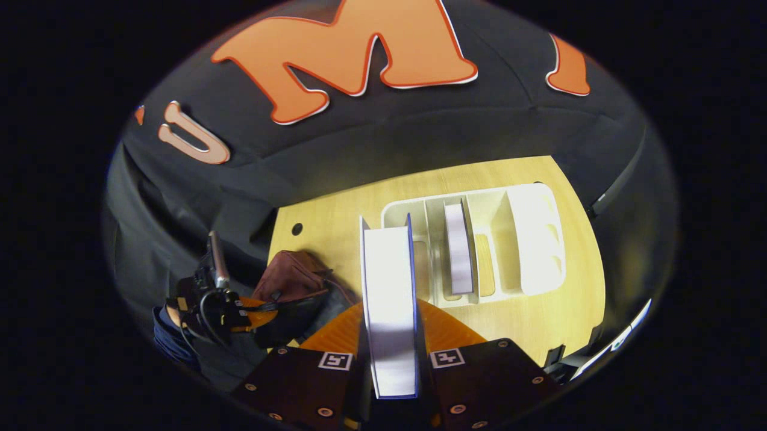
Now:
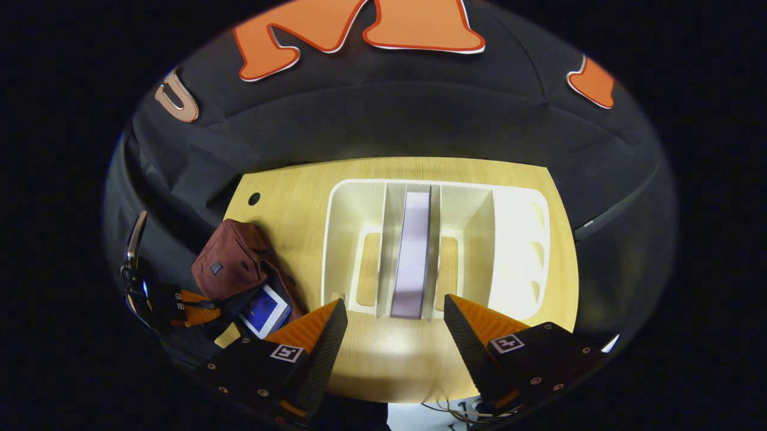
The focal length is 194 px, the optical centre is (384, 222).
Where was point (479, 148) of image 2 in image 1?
[488, 154]
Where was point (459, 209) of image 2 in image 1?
[483, 208]
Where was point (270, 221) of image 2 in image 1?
[319, 246]
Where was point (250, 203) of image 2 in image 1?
[294, 234]
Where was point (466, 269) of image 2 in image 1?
[498, 257]
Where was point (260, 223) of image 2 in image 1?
[310, 249]
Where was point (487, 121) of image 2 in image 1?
[489, 132]
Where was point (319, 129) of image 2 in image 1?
[352, 160]
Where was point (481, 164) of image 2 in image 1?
[492, 164]
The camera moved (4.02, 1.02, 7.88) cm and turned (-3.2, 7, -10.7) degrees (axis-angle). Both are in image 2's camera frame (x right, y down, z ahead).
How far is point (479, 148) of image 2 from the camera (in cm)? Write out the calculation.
In image 1: (488, 154)
Lens distortion: too large to triangulate
Estimated depth ≈ 38.1 cm
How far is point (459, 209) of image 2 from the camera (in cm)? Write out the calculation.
In image 1: (483, 208)
Lens distortion: too large to triangulate
Estimated depth ≈ 32.6 cm
